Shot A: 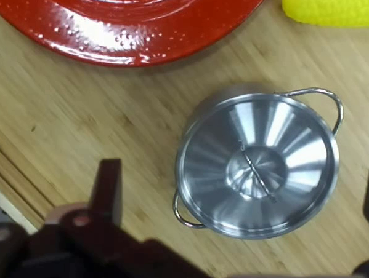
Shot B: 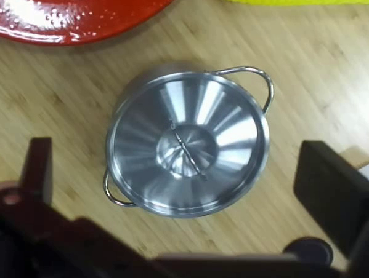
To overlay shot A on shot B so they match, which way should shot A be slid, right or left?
Left.
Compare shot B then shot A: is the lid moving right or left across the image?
Right.
